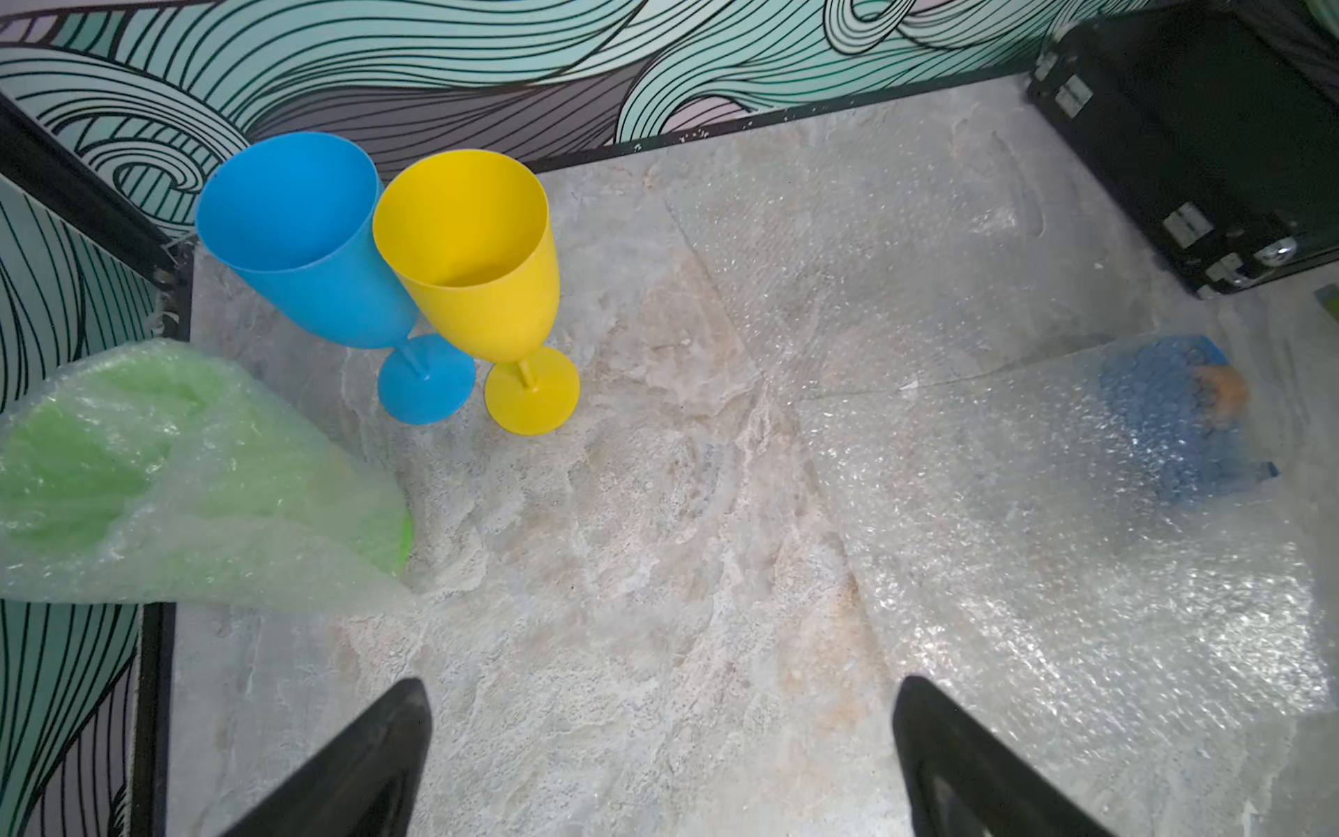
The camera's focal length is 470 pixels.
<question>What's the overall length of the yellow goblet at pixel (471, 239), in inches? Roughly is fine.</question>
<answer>7 inches.</answer>
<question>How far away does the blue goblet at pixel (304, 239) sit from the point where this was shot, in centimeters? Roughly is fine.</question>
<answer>27 centimeters.</answer>
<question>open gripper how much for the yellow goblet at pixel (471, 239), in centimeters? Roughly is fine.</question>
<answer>7 centimeters.</answer>
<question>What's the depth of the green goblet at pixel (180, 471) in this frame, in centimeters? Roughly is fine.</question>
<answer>16 centimeters.</answer>
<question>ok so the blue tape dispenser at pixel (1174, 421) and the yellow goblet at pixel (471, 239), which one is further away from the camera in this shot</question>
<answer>The blue tape dispenser.</answer>
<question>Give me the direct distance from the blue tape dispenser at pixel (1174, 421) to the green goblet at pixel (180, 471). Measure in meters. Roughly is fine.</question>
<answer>0.62 meters.</answer>
